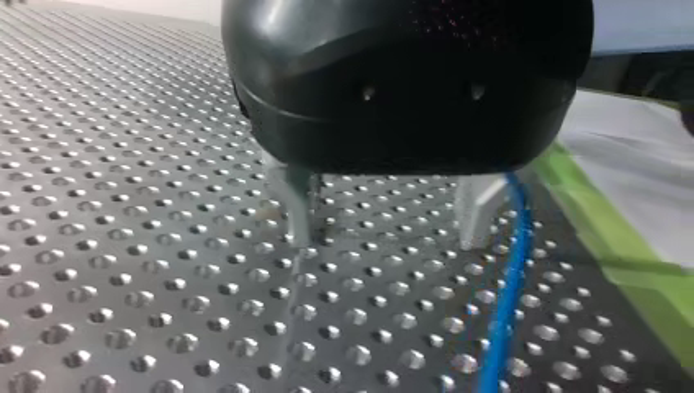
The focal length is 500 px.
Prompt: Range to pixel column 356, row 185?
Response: 29.1 cm

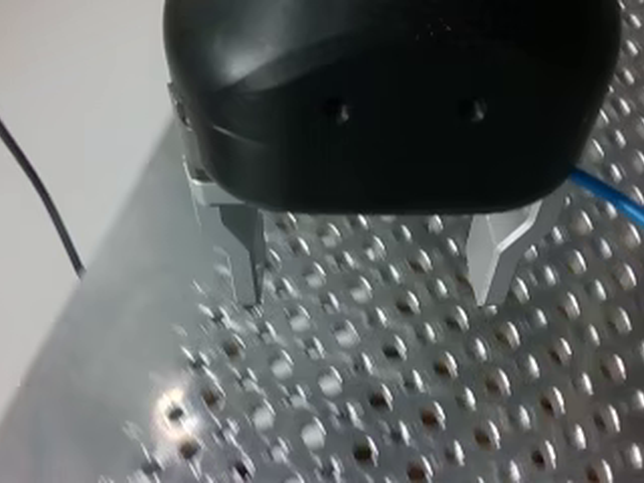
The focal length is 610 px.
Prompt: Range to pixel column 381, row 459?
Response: 22.1 cm

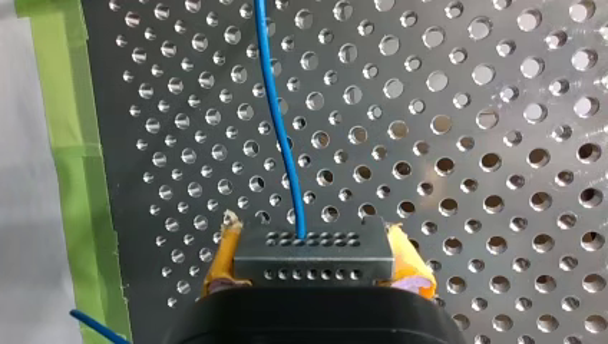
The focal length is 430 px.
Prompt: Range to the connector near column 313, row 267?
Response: 11.5 cm

